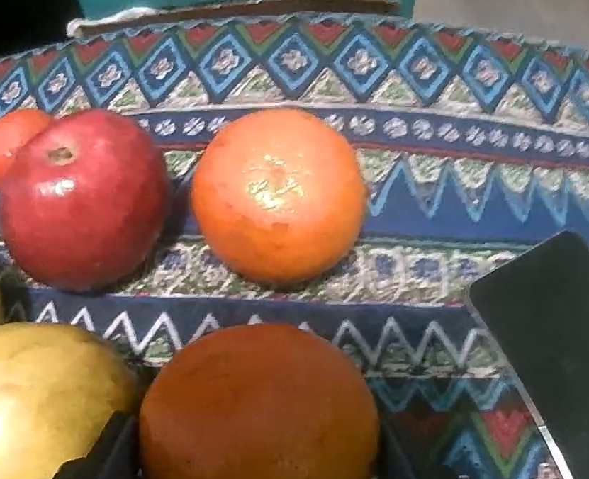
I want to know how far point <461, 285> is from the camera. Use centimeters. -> 17.2 cm
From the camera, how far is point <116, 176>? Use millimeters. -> 141 mm
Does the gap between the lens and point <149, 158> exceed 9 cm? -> yes
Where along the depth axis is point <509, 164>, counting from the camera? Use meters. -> 0.203 m
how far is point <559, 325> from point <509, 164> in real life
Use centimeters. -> 8.8 cm
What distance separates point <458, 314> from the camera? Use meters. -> 0.166 m
